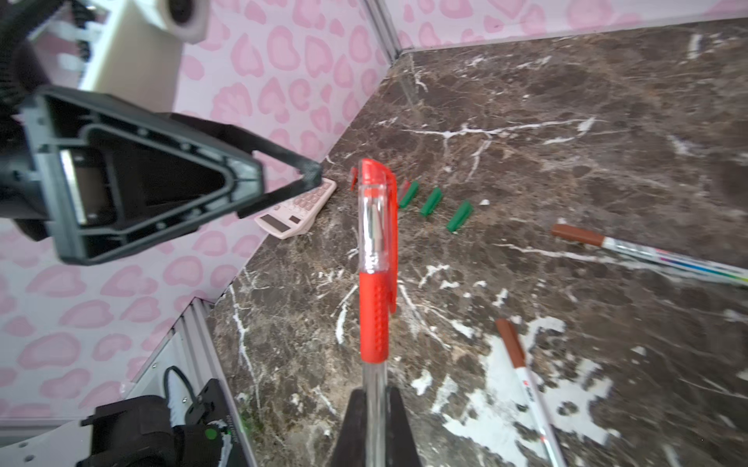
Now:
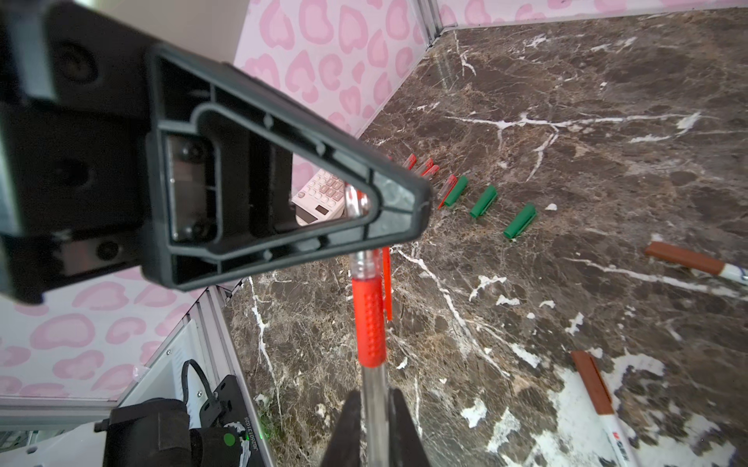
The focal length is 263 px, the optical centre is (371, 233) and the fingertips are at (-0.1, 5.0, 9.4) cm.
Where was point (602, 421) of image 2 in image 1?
[517, 373]
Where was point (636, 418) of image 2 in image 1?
[543, 368]
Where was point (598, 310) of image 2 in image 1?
[518, 284]
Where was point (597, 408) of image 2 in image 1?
[514, 363]
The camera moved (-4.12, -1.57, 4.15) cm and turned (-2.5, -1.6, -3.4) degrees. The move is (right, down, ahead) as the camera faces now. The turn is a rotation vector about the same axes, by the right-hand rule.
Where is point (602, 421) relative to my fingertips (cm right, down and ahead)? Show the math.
Match in image 1: (517, 373)
Lens distortion: small
Corrected for the turn = (517, 373) rotated by (2.5, 1.6, 3.4) degrees = (515, 369)
Disparity in x = 515 - 602 = -87 px
Pixels from centre = 515 - 371 = 144 px
Depth = (focal length * move right - pixels from centre * move ahead) / disparity = (263 * (-4.12) - 144 * 4.15) / (-87) = (-1083.56 - 597.6) / (-87) = -1681.16 / (-87) = 19.3 cm
Right of the camera: about 17.1 cm
Down from the camera: about 13.0 cm
From the fingertips = (right, down, depth) - fingertips = (17.1, 13.0, 19.3) - (-0.1, 5.0, 9.4) = (17.2, 8.0, 9.9) cm
Would the fingertips close on that exact spot? no
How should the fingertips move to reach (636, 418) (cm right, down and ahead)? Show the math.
Match in image 1: (543, 368)
Lens distortion: small
Corrected for the turn = (543, 368) rotated by (2.5, 1.6, 3.4) degrees = (542, 366)
Disparity in x = 542 - 636 = -94 px
Pixels from centre = 542 - 371 = 171 px
Depth = (focal length * move right - pixels from centre * move ahead) / disparity = (263 * (-4.12) - 171 * 4.15) / (-94) = (-1083.56 - 709.65) / (-94) = -1793.21 / (-94) = 19.1 cm
Right of the camera: about 19.4 cm
Down from the camera: about 12.7 cm
From the fingertips = (right, down, depth) - fingertips = (19.4, 12.7, 19.1) - (-0.1, 5.0, 9.4) = (19.5, 7.7, 9.7) cm
Would the fingertips close on that exact spot? no
